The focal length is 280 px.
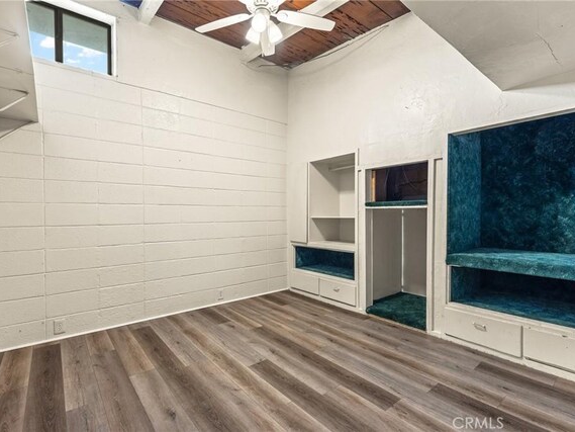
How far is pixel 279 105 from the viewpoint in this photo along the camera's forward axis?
14.6 ft

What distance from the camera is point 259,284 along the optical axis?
167 inches

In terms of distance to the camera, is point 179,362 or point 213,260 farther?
point 213,260

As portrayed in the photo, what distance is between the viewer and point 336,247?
370cm

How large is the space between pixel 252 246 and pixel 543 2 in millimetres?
3625

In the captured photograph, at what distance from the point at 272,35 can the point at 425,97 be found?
1.64 metres

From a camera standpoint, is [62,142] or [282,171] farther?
[282,171]

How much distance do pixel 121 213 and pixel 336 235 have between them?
9.70 ft

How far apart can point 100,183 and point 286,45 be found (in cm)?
284

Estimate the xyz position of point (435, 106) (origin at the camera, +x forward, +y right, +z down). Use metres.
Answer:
(2.83, 1.47, -1.09)

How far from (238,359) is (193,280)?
1.52 m

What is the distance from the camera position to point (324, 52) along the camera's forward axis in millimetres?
3954

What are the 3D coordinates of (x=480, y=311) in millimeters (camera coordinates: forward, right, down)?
(2466, 1678, 826)

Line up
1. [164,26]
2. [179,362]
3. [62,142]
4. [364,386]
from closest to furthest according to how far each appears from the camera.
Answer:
[364,386] → [179,362] → [62,142] → [164,26]

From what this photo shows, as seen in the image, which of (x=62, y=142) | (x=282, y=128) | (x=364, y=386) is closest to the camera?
(x=364, y=386)

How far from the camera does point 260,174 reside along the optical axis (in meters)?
4.26

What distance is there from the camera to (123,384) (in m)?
2.02

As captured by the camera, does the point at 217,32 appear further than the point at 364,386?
Yes

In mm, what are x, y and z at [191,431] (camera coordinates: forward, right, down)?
(1583, -535, 1200)

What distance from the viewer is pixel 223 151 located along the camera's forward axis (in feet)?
12.7

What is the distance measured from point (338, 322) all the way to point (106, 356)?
7.29ft

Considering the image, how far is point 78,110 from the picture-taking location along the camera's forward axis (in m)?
2.85

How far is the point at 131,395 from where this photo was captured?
1.90 meters
